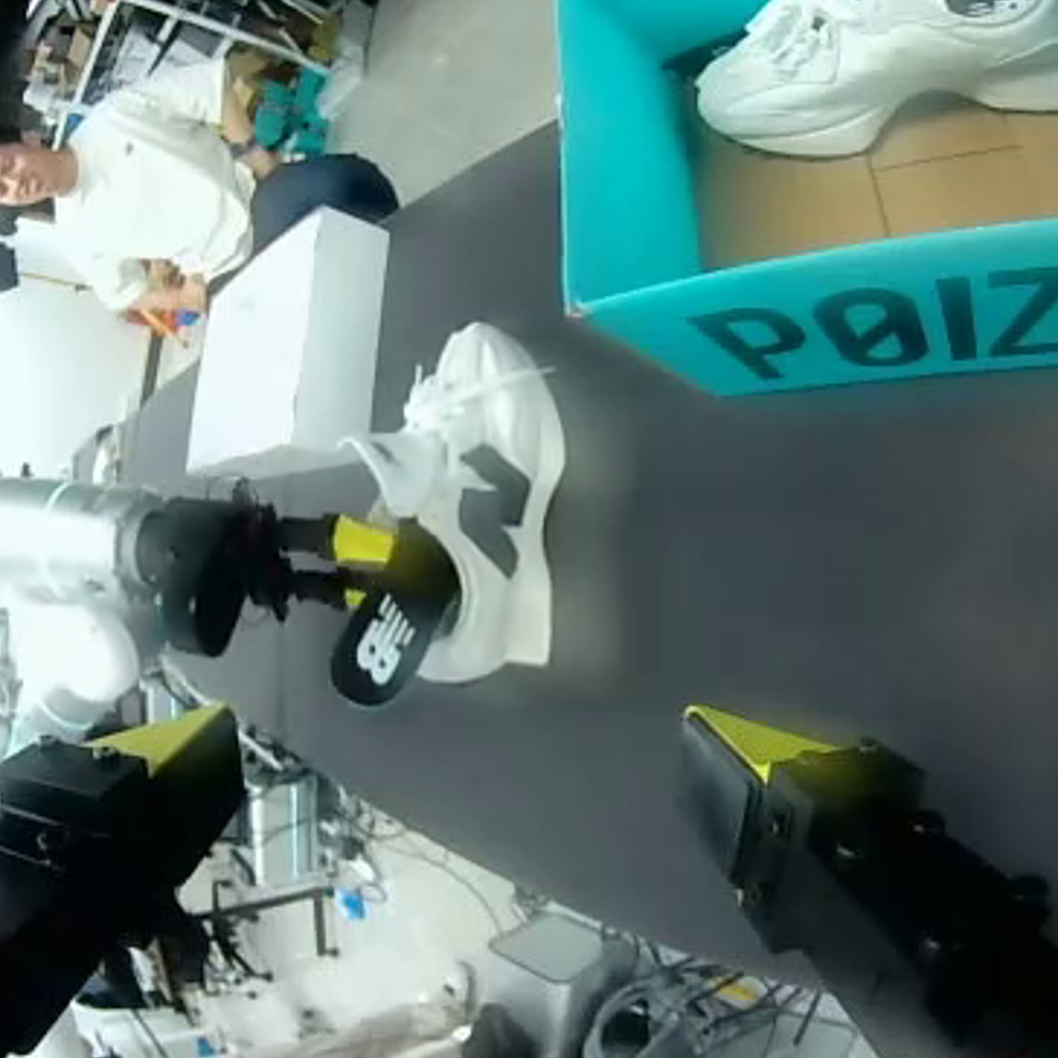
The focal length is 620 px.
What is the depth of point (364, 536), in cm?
41.8
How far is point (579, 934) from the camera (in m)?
1.048
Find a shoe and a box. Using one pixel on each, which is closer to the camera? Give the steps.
Shoe: pixel (472, 466), depth: about 44.9 cm
Box: pixel (292, 335), depth: about 64.9 cm
Depths: 44.9 < 64.9
Answer: shoe
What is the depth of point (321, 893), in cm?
199.2
